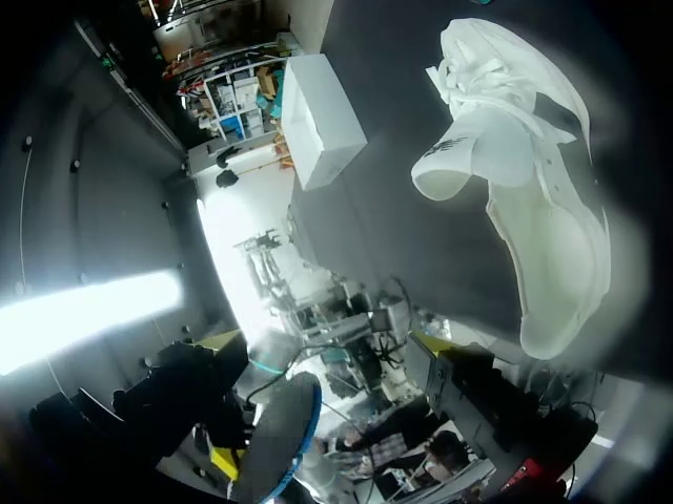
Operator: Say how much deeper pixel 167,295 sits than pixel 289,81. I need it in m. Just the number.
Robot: 1.404
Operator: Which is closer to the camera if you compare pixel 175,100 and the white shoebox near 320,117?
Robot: white shoebox near 320,117
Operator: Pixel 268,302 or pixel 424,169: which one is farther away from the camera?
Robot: pixel 268,302
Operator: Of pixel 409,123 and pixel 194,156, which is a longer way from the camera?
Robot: pixel 194,156
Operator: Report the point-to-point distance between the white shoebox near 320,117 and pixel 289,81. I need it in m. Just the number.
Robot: 0.175
